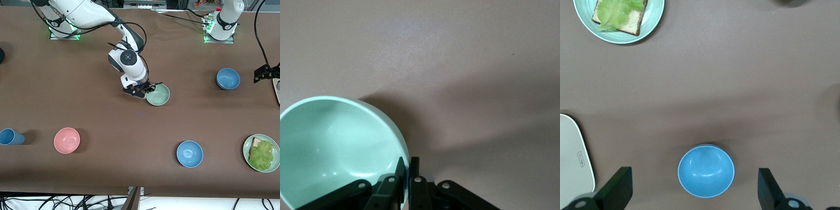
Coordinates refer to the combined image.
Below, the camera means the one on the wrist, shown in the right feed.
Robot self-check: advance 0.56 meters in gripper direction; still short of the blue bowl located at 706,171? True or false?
false

